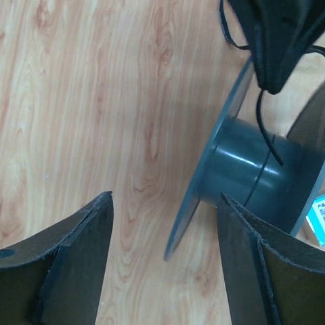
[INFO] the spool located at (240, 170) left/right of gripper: right
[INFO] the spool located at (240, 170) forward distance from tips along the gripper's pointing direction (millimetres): 55
